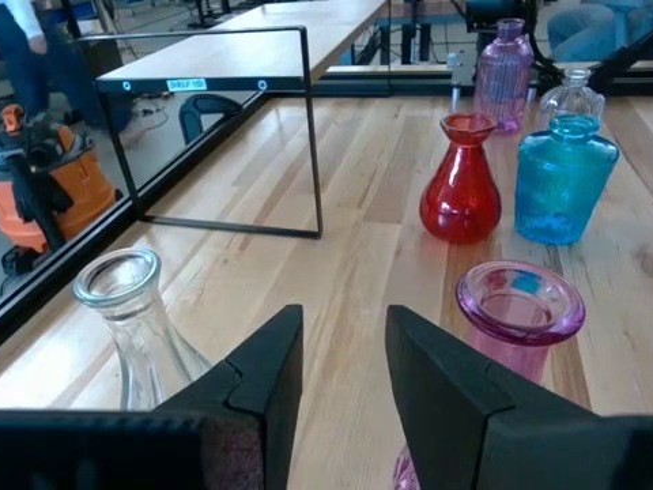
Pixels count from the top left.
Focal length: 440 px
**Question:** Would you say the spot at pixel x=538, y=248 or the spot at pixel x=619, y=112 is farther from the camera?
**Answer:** The spot at pixel x=619, y=112, I'd say.

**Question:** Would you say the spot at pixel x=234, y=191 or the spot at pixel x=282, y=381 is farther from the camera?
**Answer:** The spot at pixel x=234, y=191, I'd say.

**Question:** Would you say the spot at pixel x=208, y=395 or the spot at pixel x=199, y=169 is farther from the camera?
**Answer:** The spot at pixel x=199, y=169, I'd say.

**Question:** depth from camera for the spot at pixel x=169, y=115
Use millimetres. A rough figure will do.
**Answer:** The depth is 3425mm.

